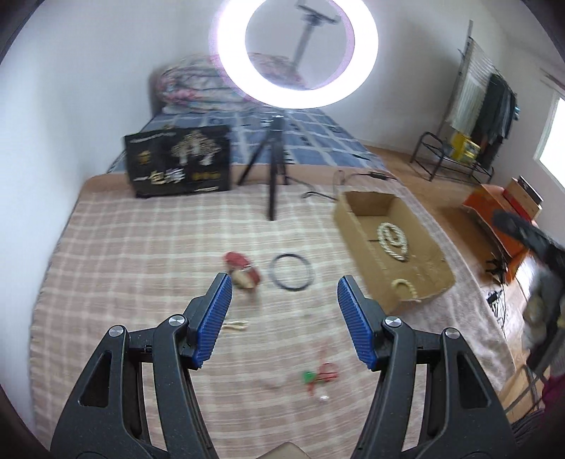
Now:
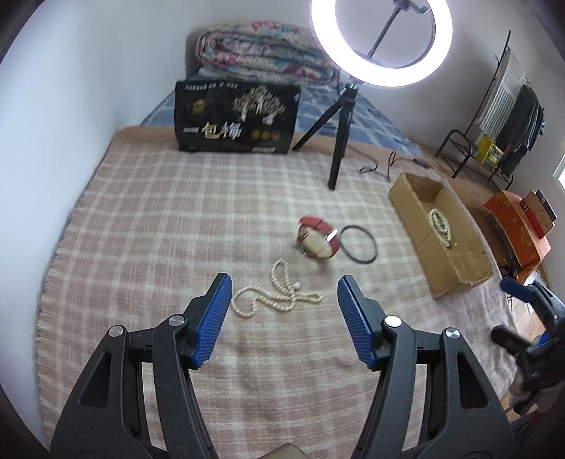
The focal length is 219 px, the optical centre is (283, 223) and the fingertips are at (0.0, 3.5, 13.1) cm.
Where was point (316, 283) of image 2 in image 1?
[244, 312]
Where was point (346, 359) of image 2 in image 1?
[271, 382]
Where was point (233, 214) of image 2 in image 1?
[173, 254]
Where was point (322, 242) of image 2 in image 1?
[243, 275]
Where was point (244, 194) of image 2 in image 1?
[184, 234]
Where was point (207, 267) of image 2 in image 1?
[152, 301]
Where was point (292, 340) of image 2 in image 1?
[219, 362]
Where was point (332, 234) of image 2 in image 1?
[248, 267]
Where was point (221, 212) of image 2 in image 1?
[164, 253]
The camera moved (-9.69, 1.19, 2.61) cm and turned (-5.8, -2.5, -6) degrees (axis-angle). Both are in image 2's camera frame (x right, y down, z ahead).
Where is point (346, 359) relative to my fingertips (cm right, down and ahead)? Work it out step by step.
Match in image 1: (271, 382)
Lens distortion: too large to triangulate
Estimated depth ≈ 21.2 cm
Right of the camera ≈ 7.4 cm
Down from the camera ≈ 16.0 cm
Offset = (right, down, depth) - fingertips = (7.4, 16.0, 21.2) - (0.0, 3.5, 13.1) = (7.4, 12.5, 8.1) cm
Between the fingers? no
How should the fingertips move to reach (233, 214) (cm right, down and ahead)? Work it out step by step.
Match in image 1: (173, 254)
Lens distortion: too large to triangulate
Estimated depth ≈ 31.6 cm
Right of the camera = (x - centre x) · depth / focal length = (233 - 283) · 31.6 / 219 = -7.2 cm
Down from the camera = (y - centre y) · depth / focal length = (214 - 223) · 31.6 / 219 = -1.3 cm
Offset = (right, down, depth) - fingertips = (-7.2, -1.3, 31.6) - (0.0, 3.5, 13.1) = (-7.2, -4.8, 18.5) cm
Between the fingers? no
